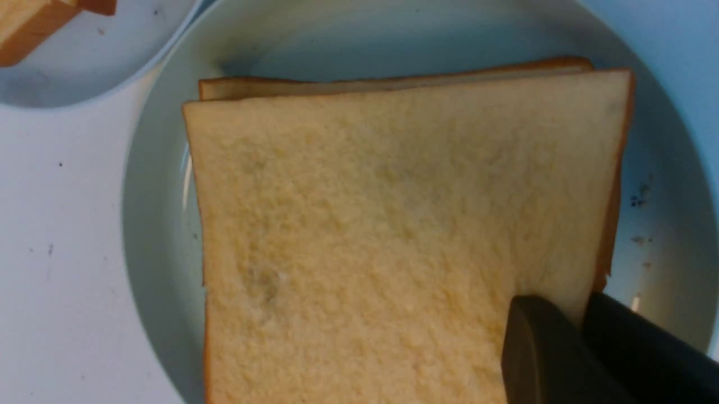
Of the two, the surface at (x=252, y=289) and the surface at (x=5, y=284), the one nearest the camera is the surface at (x=252, y=289).
The distance between the camera and the top slice located at (x=365, y=224) comes out to 13.0 centimeters.
The image puts the surface at (x=253, y=244) at a depth of 14.2 centimeters.
The vector from the surface at (x=253, y=244) to the top slice located at (x=365, y=224) has a length of 3.4 centimeters.
Judging by eye, the surface at (x=62, y=199) is 22.2 centimeters from the camera.
